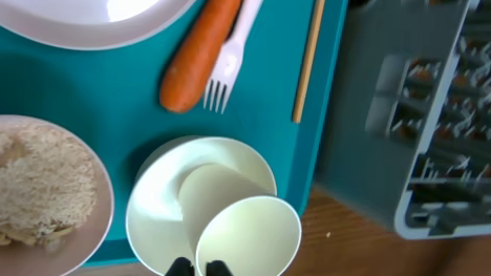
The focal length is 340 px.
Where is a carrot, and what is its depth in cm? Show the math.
Pixel: (191, 67)
Edge pixels: (192, 29), (223, 42)
Size in the image = sqrt((223 - 192)^2 + (42 - 29)^2) = 34 px
Actual size: about 2.4 cm
Distance = focal length * actual size / size in the image = 340 * 2.4 / 34 = 24.0 cm
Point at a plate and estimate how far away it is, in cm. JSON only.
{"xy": [79, 5], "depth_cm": 22.6}
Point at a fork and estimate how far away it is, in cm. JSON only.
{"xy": [231, 57], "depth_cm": 26.0}
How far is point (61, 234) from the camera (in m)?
0.247
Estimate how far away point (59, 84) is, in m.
0.241
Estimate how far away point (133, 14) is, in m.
0.236
